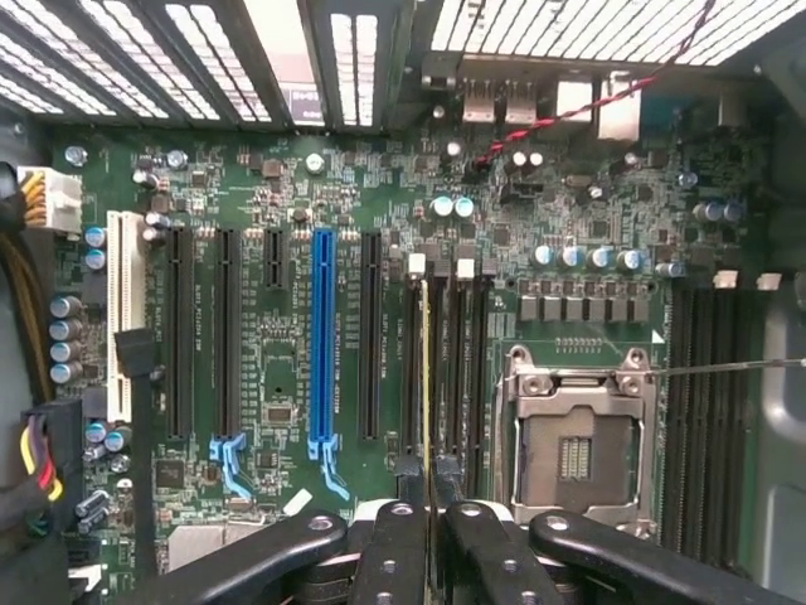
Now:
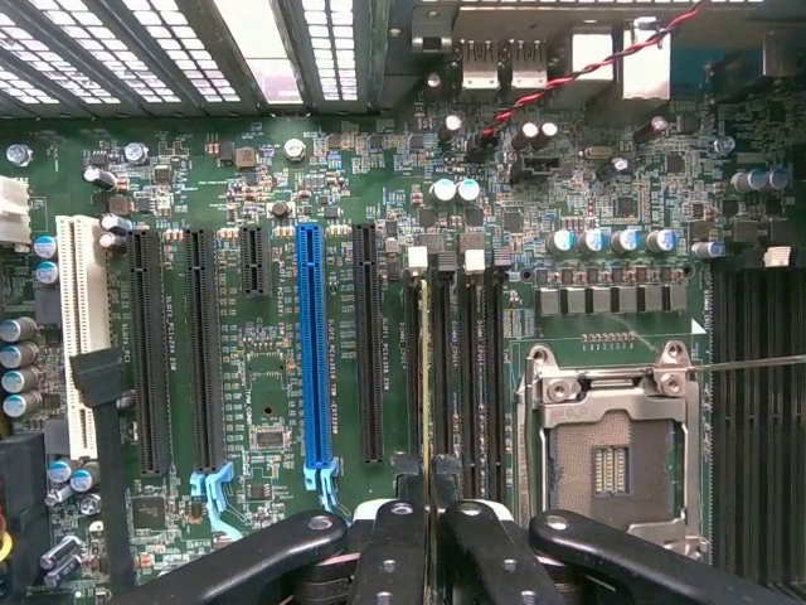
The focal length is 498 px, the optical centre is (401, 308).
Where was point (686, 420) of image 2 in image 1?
[643, 417]
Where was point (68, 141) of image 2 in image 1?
[117, 146]
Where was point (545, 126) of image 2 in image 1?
[533, 156]
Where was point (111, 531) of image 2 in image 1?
[136, 487]
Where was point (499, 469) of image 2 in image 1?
[477, 452]
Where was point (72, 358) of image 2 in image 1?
[115, 334]
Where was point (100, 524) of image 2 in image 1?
[127, 482]
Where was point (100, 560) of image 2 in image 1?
[125, 513]
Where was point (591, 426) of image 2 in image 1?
[560, 418]
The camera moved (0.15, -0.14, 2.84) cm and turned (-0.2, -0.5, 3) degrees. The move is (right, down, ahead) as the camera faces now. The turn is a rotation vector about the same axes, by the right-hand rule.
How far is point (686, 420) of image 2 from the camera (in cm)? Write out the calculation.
Same point in image 1: (643, 417)
Lens distortion: small
Corrected for the turn = (643, 417) rotated by (0.2, 0.5, -3) degrees = (654, 403)
Disparity in x = 654 − 686 = -32 px
Pixels from centre = 654 − 401 = 253 px
Depth = (focal length × move right − pixels from centre × move ahead) ÷ disparity = (498 × 0.15 − 253 × 2.84) ÷ (-32) = (74.7 − 718.52) ÷ (-32) = -643.82 ÷ (-32) = 20.1 cm
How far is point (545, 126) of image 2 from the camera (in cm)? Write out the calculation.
Same point in image 1: (533, 156)
Lens distortion: small
Corrected for the turn = (533, 156) rotated by (0.2, 0.5, -3) degrees = (530, 147)
Disparity in y = 147 − 126 = 21 px
Pixels from centre = 147 − 308 = -161 px
Depth = (focal length × move down − pixels from centre × move ahead) ÷ disparity = (498 × (-0.14) − (-161) × 2.84) ÷ 21 = (-69.72 − (-457.24)) ÷ 21 = 387.52 ÷ 21 = 18.5 cm
